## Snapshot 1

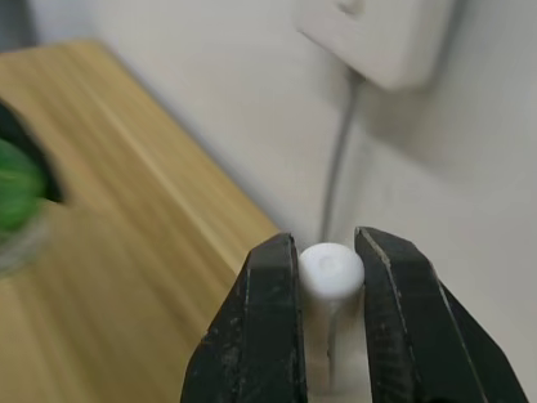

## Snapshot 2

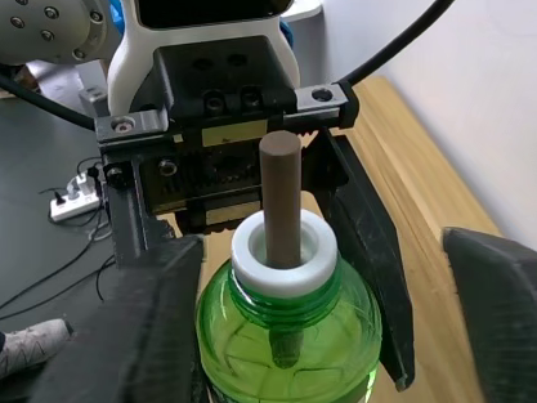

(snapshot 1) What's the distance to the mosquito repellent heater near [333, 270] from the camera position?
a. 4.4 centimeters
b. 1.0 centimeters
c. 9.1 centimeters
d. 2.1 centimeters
c
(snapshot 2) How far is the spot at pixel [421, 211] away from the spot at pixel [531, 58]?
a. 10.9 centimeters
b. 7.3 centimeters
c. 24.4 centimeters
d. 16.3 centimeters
d
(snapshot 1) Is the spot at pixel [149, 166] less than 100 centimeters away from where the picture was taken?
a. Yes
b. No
a
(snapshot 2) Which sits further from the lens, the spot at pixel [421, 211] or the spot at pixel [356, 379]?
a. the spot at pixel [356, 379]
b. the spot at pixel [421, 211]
b
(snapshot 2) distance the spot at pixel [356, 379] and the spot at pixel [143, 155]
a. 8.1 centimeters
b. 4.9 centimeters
a
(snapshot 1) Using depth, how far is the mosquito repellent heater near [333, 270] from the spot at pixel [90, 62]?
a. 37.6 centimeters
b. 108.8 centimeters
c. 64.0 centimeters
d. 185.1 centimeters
c
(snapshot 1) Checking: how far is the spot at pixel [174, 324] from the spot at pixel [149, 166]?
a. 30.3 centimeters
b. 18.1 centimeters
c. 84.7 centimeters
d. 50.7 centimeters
b
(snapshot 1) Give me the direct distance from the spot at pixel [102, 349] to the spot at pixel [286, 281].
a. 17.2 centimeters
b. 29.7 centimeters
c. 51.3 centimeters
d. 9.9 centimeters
b
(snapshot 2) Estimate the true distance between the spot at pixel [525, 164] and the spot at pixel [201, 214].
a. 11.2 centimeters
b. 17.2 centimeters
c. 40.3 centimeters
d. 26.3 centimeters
c
